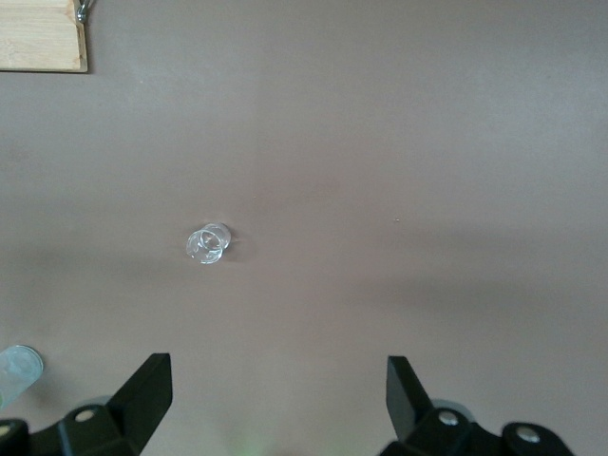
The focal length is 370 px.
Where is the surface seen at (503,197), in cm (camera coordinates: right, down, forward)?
(28.5, -4.7, 52.7)

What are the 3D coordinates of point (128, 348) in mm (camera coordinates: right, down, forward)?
(-294, 196, 604)

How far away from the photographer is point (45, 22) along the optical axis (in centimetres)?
47.3

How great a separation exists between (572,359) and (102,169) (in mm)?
788

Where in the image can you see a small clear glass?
(207, 243)

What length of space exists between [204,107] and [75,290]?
1.173 feet

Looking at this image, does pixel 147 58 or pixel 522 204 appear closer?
pixel 147 58

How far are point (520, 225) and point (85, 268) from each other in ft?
2.180

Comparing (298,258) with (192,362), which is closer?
(298,258)

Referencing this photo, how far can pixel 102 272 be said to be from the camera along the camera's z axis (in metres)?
0.573

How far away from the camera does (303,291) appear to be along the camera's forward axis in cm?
57.0

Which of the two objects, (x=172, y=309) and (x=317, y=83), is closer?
(x=317, y=83)

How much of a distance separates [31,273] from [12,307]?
0.073m

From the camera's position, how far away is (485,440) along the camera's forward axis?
0.101m

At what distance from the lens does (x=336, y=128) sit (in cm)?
51.1

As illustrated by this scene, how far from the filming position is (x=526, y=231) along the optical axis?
0.538 meters

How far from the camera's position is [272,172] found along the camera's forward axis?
52.8cm

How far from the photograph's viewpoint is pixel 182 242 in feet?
1.830
